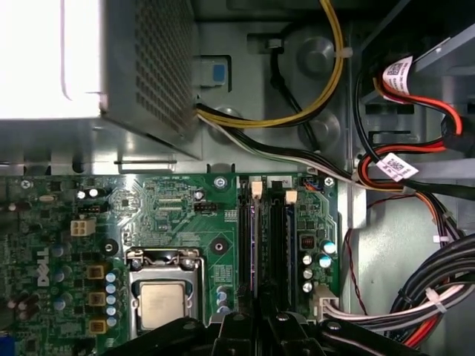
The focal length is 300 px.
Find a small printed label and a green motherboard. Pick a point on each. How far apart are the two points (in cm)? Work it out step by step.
Small printed label: at (395, 74), depth ~ 13.9 cm
Green motherboard: at (79, 237), depth ~ 19.8 cm
Gap across the image ~ 20.3 cm
Depth gap = 19.8 - 13.9 = 5.9 cm
Straight-line distance = sqrt(gap across the image**2 + depth gap**2) = sqrt(20.3**2 + 5.9**2) = 21.1 cm
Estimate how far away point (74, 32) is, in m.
0.056
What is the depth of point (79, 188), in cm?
19.8
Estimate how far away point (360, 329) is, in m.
0.096
